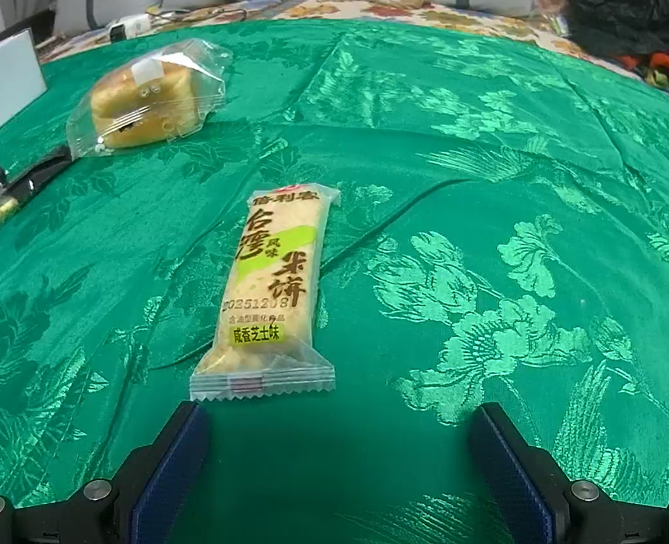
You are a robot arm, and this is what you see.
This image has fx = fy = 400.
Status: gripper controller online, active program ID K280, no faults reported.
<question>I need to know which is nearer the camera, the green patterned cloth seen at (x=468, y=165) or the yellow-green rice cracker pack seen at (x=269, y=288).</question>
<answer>the yellow-green rice cracker pack</answer>
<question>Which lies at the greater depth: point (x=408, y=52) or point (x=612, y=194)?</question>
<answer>point (x=408, y=52)</answer>
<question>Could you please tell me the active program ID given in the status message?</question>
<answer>Program ID K280</answer>
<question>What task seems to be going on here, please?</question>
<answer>Probably picking up a packaged snack</answer>
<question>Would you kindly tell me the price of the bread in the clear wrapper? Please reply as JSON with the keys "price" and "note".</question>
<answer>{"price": null, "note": "The price can't be told from the photo."}</answer>
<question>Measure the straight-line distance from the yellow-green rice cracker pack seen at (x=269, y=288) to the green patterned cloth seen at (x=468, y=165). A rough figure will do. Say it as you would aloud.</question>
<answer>six inches</answer>
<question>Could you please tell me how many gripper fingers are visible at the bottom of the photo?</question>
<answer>Two gripper fingers are visible at the bottom of the photo.</answer>
